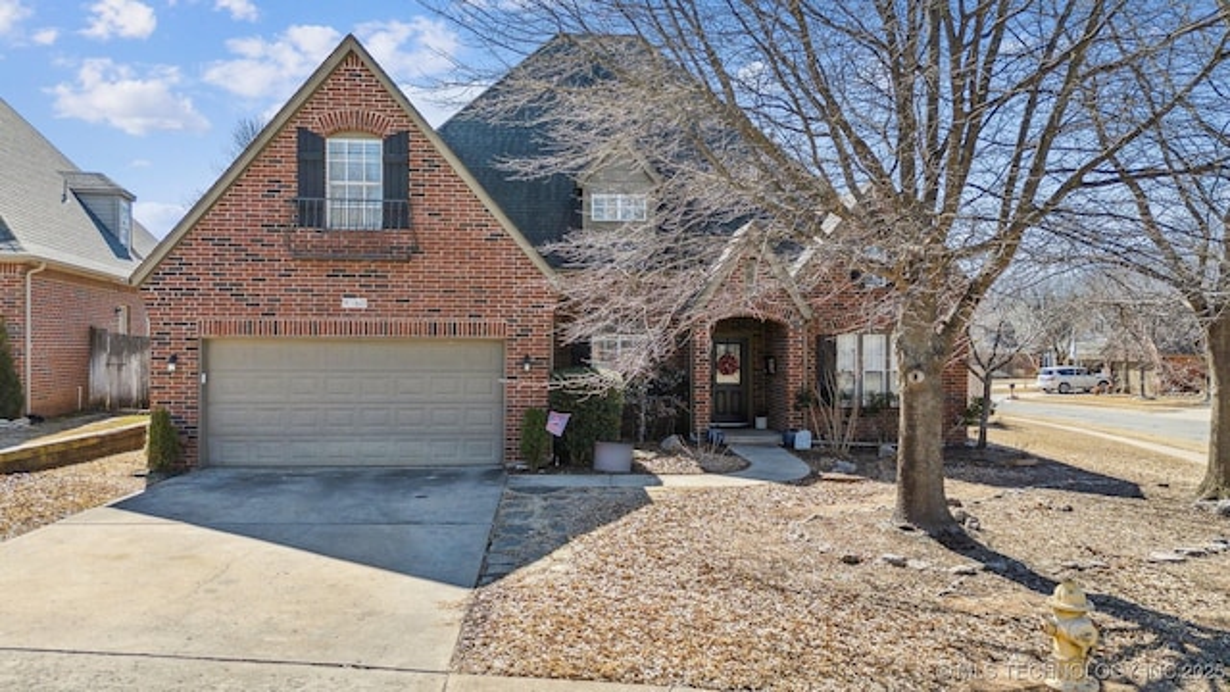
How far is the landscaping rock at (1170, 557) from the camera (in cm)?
714.8
